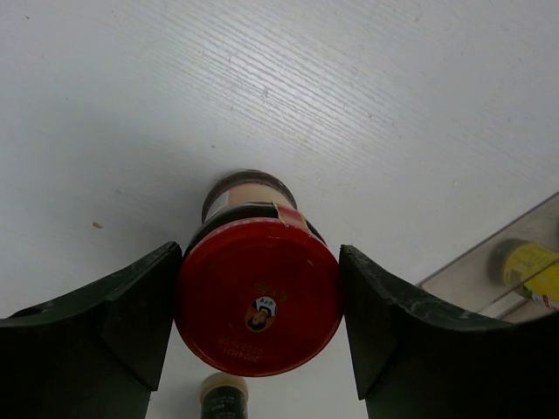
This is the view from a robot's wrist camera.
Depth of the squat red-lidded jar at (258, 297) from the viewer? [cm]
12.4cm

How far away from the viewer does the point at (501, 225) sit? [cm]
28.9cm

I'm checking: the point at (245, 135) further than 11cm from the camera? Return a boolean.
True

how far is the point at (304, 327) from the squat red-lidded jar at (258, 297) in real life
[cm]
2.2cm

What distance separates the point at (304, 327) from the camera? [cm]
12.9cm

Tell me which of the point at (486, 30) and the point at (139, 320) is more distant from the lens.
The point at (486, 30)

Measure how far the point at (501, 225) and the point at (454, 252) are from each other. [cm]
4.7cm

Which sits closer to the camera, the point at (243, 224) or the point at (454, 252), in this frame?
The point at (243, 224)

